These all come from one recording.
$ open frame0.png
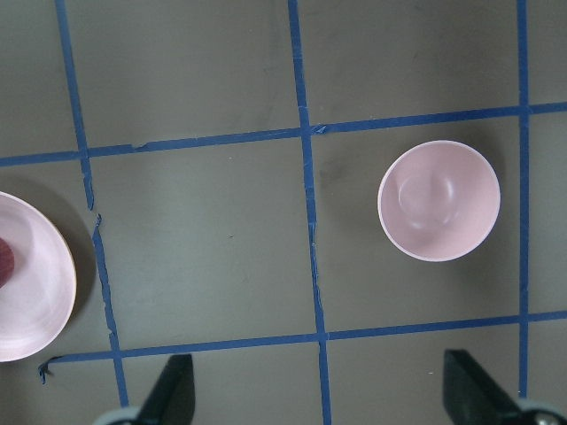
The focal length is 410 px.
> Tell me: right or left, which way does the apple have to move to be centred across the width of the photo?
right
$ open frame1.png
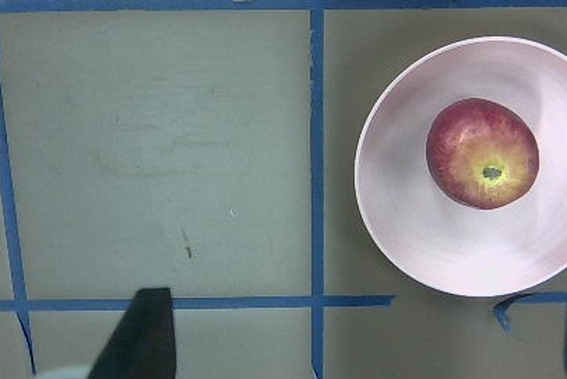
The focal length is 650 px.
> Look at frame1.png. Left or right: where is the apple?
right
